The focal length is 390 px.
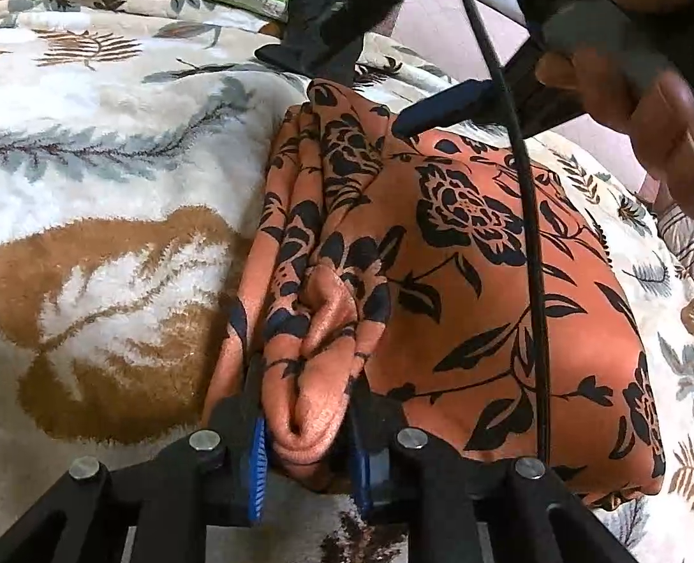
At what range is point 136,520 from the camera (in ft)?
0.198

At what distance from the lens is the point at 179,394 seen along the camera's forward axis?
12.3 cm

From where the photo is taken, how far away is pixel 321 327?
11.8cm

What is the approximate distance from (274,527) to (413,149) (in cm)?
20.5

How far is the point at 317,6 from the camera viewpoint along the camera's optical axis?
0.409 meters

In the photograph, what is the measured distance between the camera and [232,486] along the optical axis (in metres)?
0.070

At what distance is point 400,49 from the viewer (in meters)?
0.547

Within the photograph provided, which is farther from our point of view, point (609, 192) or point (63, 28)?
point (609, 192)

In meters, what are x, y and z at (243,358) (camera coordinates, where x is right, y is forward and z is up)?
(-0.033, 0.122, -0.025)

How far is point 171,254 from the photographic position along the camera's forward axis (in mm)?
159

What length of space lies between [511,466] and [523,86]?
0.162 meters

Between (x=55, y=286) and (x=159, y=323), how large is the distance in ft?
0.158

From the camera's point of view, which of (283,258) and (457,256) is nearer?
(283,258)

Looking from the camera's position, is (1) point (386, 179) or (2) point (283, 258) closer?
(2) point (283, 258)

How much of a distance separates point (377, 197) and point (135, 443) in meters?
0.134

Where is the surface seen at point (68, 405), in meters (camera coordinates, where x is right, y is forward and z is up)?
(-0.091, 0.102, -0.043)

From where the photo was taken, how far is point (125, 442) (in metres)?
0.104

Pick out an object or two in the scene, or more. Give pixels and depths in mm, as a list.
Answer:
- orange garment (479, 273): 163 mm
- bed (13, 133): 167 mm
